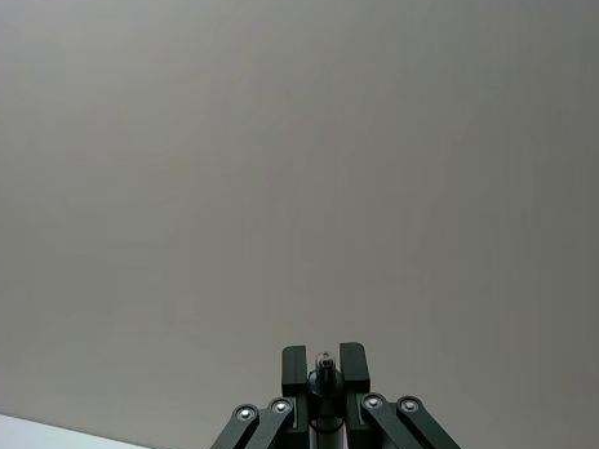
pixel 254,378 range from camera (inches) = 20.6
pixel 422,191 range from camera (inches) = 15.9
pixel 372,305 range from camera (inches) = 17.6
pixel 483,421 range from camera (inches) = 16.7
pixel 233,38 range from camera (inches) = 17.6
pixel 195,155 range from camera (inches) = 19.4
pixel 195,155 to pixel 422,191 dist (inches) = 8.7
